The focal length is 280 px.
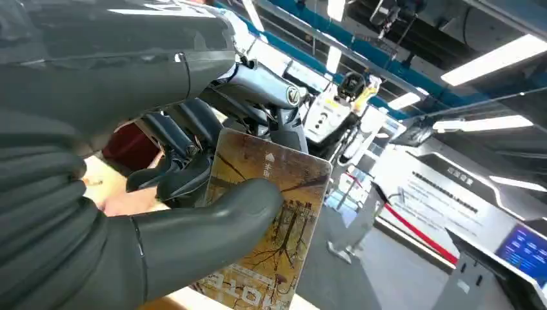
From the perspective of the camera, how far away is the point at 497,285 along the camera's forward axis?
100.4 cm

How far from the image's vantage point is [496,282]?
1010 mm

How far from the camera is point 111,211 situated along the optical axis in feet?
1.636
